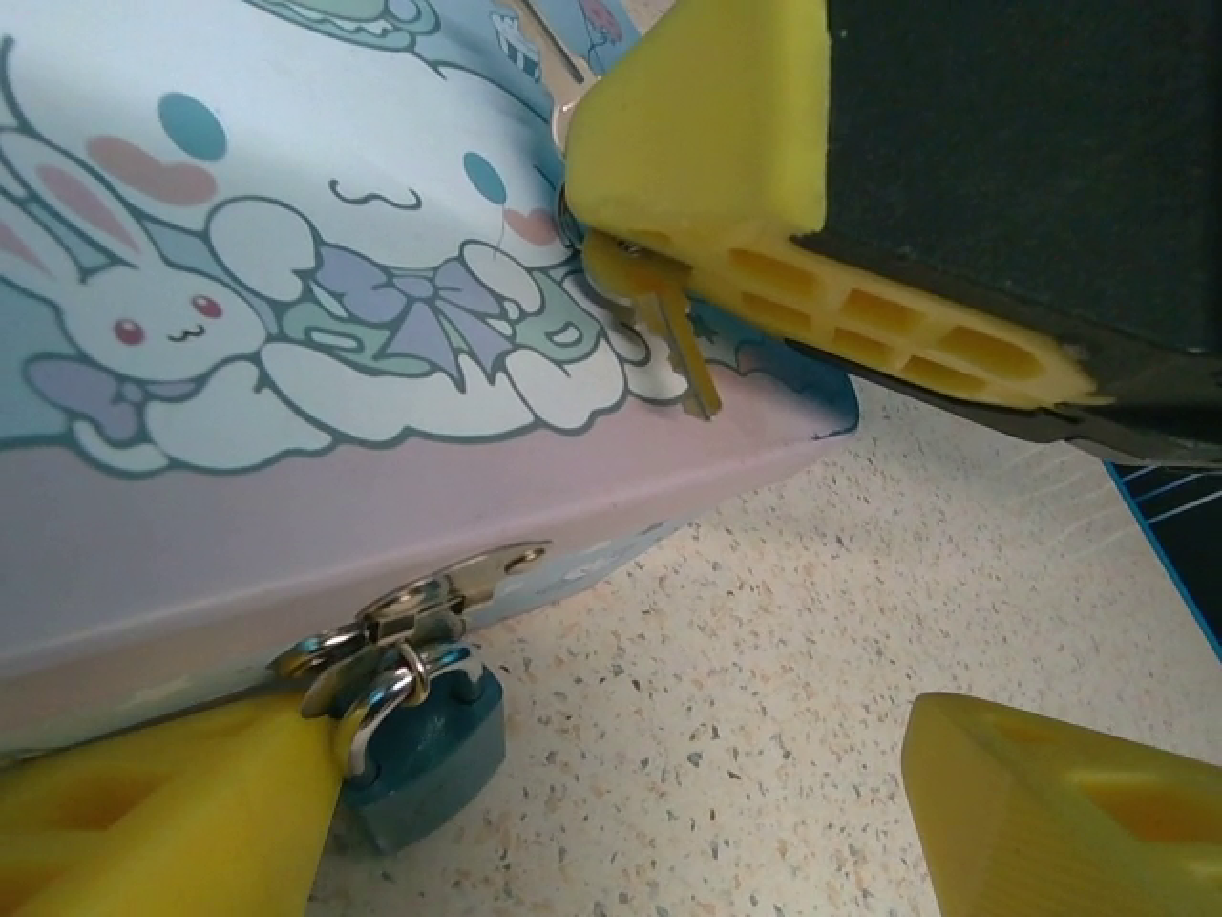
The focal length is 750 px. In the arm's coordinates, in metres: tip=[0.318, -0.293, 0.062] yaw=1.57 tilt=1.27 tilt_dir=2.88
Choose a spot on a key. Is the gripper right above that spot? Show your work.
Key: pixel (678, 352)
Spot straight below the gripper: (477, 793)
Gap right in the image: about -0.017 m, ignoring height (the point only appears right of the landing spot because of the viewpoint)
Gap up in the image: about 0.031 m
Image right, in the arm's axes = (cos(yaw), sin(yaw)) = (cos(1.57), sin(1.57)) = (0.001, 1.000)
Image up, in the arm's axes = (-sin(yaw), cos(yaw)) = (-1.000, 0.001)
Move = gap right * image right + gap up * image up = -0.017 * (0.001, 1.000) + 0.031 * (-1.000, 0.001) = (-0.031, -0.017) m
New position = tip + move = (0.318, -0.293) + (-0.031, -0.017) = (0.287, -0.310) m
Distance to move = sqrt((-0.031)^2 + (-0.017)^2) = 0.035 m
Lined up (within 0.02 m)? 0.035 >= 0.02, so no
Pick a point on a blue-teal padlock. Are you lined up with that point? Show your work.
Blue-teal padlock: pixel (426, 749)
Spot straight below the gripper: (477, 793)
Gap right in the image: about -0.015 m
Gap up in the image: about 0.001 m
Image right, in the arm's axes = (cos(yaw), sin(yaw)) = (cos(1.57), sin(1.57)) = (0.001, 1.000)
Image up, in the arm's axes = (-sin(yaw), cos(yaw)) = (-1.000, 0.001)
Move = gap right * image right + gap up * image up = -0.015 * (0.001, 1.000) + 0.001 * (-1.000, 0.001) = (-0.001, -0.015) m
New position = tip + move = (0.318, -0.293) + (-0.001, -0.015) = (0.317, -0.308) m
Distance to move = sqrt((-0.001)^2 + (-0.015)^2) = 0.015 m
Lined up (within 0.02 m)? 0.015 < 0.02, so yes
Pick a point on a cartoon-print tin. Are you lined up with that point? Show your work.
Cartoon-print tin: pixel (289, 362)
Spot straight below the gripper: (477, 793)
Gap right in the image: about -0.054 m
Gap up in the image: about 0.012 m
Image right, in the arm's axes = (cos(yaw), sin(yaw)) = (cos(1.57), sin(1.57)) = (0.001, 1.000)
Image up, in the arm's axes = (-sin(yaw), cos(yaw)) = (-1.000, 0.001)
Move = gap right * image right + gap up * image up = -0.054 * (0.001, 1.000) + 0.012 * (-1.000, 0.001) = (-0.012, -0.054) m
New position = tip + move = (0.318, -0.293) + (-0.012, -0.054) = (0.306, -0.347) m
Distance to move = sqrt((-0.012)^2 + (-0.054)^2) = 0.055 m
Lined up (within 0.02 m)? 0.055 >= 0.02, so no
